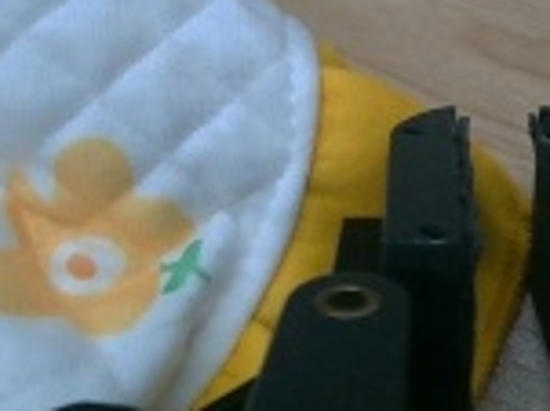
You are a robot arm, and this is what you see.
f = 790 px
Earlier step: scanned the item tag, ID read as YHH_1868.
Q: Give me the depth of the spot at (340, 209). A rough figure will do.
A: 97 mm
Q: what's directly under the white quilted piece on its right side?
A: the yellow fabric
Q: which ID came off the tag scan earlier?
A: YHH_1868
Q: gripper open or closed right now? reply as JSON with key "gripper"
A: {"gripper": "open"}
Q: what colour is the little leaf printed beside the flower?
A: The leaf is green.
